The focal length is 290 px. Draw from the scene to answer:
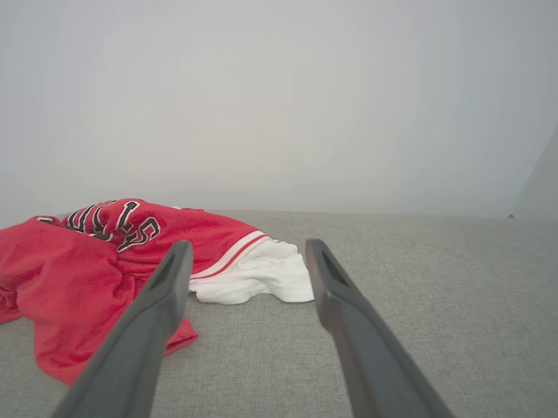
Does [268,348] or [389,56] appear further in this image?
[389,56]

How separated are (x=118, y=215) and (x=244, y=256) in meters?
0.135

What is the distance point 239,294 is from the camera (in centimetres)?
27.4

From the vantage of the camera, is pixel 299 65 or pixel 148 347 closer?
pixel 148 347

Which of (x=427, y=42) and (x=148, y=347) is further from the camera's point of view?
(x=427, y=42)

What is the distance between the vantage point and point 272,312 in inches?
10.61

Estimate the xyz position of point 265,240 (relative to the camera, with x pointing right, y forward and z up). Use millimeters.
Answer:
(-16, 309, -34)

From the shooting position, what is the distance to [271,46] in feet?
1.507

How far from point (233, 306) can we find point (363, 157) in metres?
0.422

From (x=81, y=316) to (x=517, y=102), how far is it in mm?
782

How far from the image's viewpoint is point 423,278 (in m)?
0.327

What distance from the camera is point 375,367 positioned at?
6.4cm

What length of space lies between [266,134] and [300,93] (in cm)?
9.4

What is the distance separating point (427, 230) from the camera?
42.0 cm

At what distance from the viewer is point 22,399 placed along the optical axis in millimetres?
191

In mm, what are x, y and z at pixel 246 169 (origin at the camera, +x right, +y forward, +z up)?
(-65, 559, 77)

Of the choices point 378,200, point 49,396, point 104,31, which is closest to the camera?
point 49,396

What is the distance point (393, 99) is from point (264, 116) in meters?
0.239

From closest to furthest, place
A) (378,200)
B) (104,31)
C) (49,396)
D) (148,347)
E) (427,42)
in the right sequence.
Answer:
1. (148,347)
2. (49,396)
3. (104,31)
4. (427,42)
5. (378,200)

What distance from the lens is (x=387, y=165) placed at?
23.59 inches

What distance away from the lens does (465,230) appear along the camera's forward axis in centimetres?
42.5

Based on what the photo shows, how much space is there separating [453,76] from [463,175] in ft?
0.693

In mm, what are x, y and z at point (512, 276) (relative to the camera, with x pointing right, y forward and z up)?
(261, 339, -76)
